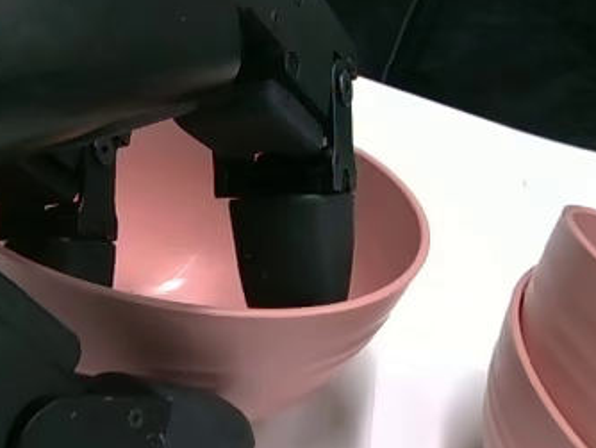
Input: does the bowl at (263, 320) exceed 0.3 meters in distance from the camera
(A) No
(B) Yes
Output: A
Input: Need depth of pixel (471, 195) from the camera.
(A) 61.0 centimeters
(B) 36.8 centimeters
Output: B
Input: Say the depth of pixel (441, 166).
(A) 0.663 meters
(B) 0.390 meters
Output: B
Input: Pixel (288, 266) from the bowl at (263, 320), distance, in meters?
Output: 0.019 meters
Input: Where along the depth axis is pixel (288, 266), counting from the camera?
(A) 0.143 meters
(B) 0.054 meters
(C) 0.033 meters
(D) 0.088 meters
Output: A
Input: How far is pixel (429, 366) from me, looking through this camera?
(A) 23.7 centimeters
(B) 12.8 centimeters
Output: A
